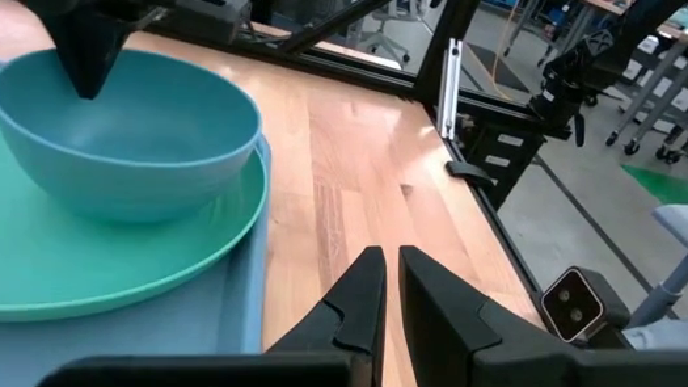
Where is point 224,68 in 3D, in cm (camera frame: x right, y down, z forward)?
(-16.0, -16.7, 56.6)

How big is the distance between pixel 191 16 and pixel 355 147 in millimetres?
283

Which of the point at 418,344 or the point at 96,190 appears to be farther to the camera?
the point at 96,190

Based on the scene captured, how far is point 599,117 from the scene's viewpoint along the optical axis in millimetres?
4851

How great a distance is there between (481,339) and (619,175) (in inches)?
162.85

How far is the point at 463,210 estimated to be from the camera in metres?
0.457

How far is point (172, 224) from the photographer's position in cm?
29.7

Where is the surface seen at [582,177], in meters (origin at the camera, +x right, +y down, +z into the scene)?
(1.822, -0.120, 3.201)

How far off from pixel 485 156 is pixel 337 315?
2.418 feet

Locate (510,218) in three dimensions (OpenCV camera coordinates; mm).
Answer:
(958, 143, 2432)

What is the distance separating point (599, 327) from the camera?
0.308 metres

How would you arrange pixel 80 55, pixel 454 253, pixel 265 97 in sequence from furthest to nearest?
pixel 265 97
pixel 454 253
pixel 80 55

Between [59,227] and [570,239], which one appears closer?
[59,227]

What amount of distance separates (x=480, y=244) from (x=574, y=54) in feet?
1.557

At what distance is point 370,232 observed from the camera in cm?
37.9

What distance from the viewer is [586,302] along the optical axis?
0.316m

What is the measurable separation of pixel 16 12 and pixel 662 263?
309.2 centimetres

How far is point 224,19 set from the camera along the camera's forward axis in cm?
24.2

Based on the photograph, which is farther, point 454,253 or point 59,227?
point 454,253

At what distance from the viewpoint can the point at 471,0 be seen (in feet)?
1.981

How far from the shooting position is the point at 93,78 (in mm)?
282

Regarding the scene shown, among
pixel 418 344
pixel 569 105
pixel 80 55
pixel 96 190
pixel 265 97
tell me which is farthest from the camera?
pixel 569 105

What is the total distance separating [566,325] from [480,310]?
31.0cm
